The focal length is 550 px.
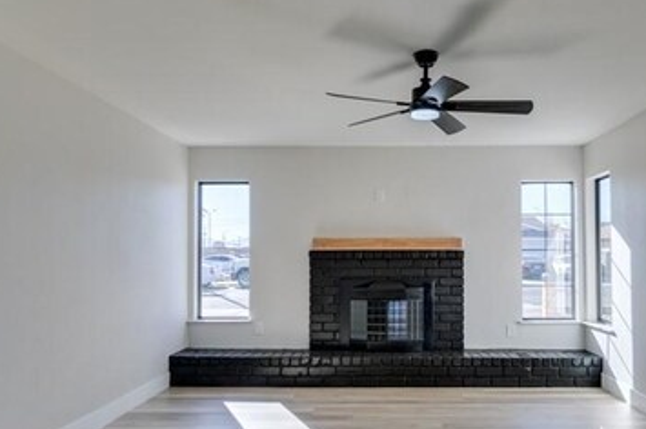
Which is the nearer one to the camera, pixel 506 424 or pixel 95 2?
pixel 95 2

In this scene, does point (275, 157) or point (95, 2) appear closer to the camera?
point (95, 2)

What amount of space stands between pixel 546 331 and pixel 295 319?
102 inches

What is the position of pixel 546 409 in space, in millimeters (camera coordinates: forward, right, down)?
(4151, 1804, 1572)

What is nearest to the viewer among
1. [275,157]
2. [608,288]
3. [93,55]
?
[93,55]

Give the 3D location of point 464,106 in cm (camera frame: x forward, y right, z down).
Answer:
(314, 83, -62)

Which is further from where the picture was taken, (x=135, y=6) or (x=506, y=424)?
(x=506, y=424)

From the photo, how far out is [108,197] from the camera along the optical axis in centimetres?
425

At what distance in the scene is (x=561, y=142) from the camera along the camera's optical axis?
5357 mm

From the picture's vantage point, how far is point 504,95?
3.83m

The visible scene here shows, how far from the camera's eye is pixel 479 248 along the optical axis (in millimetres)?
5528

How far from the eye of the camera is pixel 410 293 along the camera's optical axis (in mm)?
5489

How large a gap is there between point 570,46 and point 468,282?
305 cm

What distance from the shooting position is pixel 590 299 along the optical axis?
5.26 metres

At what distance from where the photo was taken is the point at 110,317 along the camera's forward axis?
424cm

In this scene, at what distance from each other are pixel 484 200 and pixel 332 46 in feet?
10.2

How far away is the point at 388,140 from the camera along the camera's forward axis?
5.36 metres

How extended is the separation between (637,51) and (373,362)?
11.3 ft

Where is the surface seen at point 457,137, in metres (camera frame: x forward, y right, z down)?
(5.18, 1.31, -0.73)

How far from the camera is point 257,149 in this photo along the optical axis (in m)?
5.84

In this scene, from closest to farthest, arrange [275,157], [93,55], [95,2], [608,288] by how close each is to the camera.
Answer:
[95,2], [93,55], [608,288], [275,157]

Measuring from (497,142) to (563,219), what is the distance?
1.09m

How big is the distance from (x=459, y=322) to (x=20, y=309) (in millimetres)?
3804
